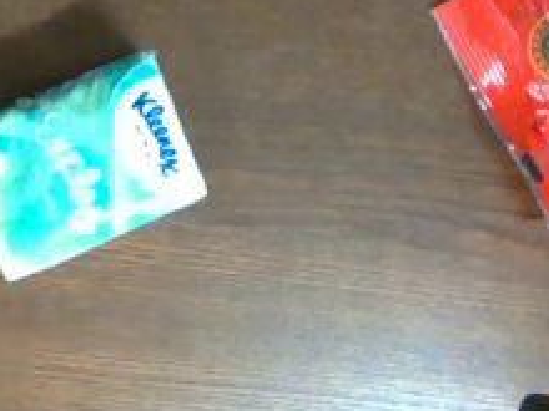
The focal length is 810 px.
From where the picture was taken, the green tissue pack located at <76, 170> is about ten inches away.
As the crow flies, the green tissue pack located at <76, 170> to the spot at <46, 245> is one inch.
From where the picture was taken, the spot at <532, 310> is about fourteen inches away.
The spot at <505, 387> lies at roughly fourteen inches from the camera.
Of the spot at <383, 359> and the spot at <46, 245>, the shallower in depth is the spot at <46, 245>.
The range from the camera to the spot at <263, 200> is twelve inches.
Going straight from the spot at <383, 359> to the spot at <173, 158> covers five inches.
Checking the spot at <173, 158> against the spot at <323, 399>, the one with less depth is the spot at <173, 158>.
